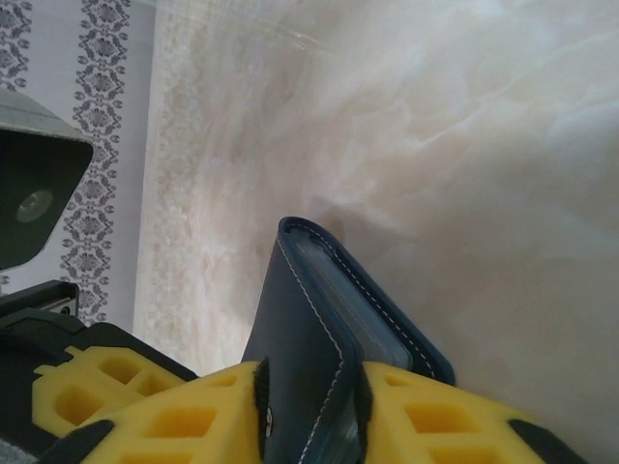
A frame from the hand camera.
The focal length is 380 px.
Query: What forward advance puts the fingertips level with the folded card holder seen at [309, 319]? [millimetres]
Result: approximately 16 mm
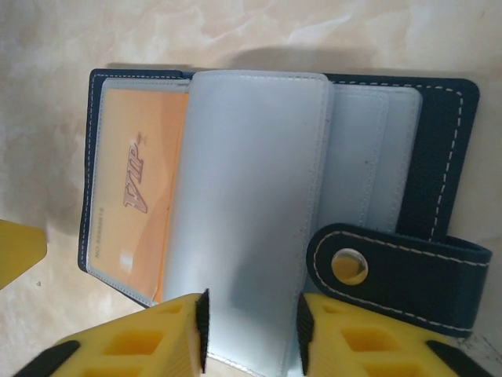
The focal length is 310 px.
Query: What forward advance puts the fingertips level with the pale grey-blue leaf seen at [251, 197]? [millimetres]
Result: approximately 19 mm
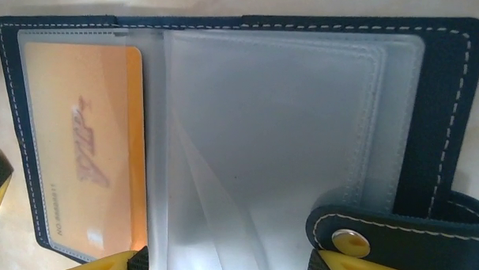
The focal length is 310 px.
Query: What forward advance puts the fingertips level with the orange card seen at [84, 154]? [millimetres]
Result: approximately 36 mm
